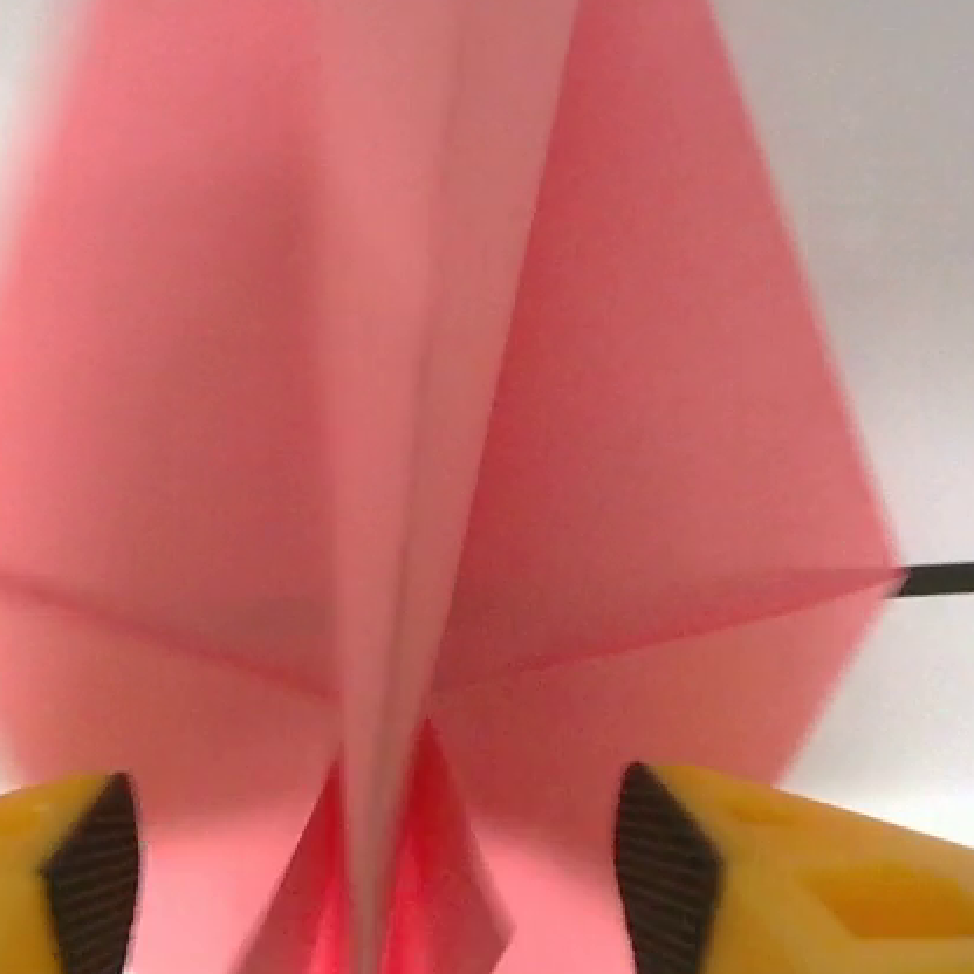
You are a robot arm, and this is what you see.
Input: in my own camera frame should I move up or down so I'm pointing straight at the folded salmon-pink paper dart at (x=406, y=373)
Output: up
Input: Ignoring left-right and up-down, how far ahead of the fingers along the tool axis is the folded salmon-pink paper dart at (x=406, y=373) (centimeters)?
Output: 4.6
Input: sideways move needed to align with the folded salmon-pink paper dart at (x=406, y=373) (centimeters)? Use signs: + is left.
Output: -0.4
